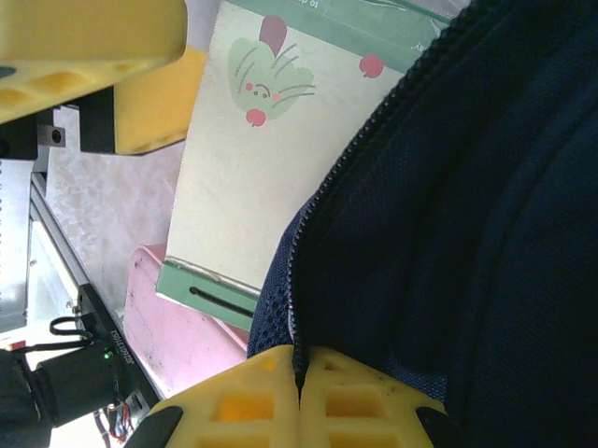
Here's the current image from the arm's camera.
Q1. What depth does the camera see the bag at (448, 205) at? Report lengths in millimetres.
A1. 109 millimeters

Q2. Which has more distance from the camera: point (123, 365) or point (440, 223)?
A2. point (123, 365)

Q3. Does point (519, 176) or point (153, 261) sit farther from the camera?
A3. point (153, 261)

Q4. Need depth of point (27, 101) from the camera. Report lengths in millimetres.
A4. 81 millimeters

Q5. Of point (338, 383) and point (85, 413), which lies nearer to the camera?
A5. point (338, 383)

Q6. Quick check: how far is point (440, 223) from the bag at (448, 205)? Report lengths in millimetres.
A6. 6 millimeters

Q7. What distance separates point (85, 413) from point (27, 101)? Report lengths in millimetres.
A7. 349 millimeters

